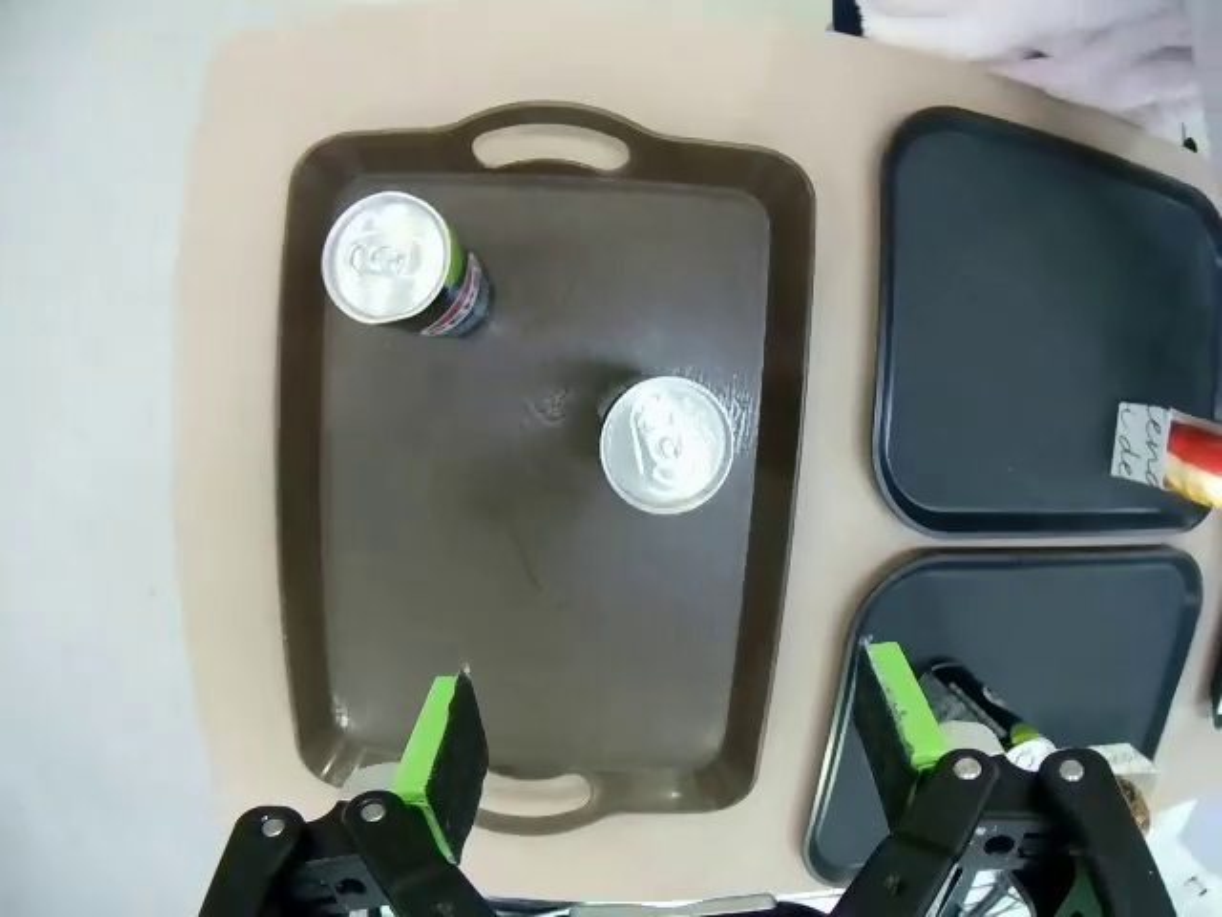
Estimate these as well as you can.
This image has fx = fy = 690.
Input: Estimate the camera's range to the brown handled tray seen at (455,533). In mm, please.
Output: about 386 mm
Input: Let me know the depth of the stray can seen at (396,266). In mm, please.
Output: about 248 mm
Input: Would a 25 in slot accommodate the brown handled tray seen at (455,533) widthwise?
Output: yes
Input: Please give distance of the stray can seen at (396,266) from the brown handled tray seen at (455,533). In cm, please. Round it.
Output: about 18 cm
